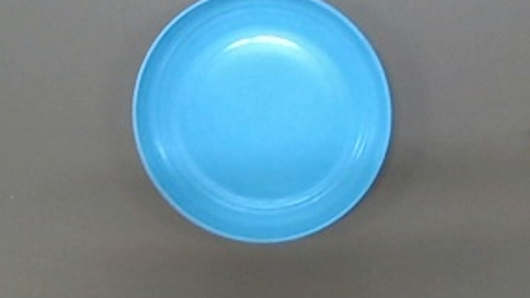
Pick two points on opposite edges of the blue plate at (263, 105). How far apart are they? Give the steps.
Real size ≈ 19.6 cm
Edges: (134, 114), (391, 114)
Size in pixels = 391 - 134 = 257 px
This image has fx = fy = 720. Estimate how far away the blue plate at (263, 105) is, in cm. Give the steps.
Depth = focal length · real size / size in pixels = 720 · 19.6 / 257 = 54.9 cm
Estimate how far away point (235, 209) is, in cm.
57.1
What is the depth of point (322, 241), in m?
0.59
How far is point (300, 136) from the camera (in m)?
0.57
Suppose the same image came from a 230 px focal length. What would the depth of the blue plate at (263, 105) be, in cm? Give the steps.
Depth = focal length · real size / size in pixels = 230 · 19.6 / 257 = 17.5 cm
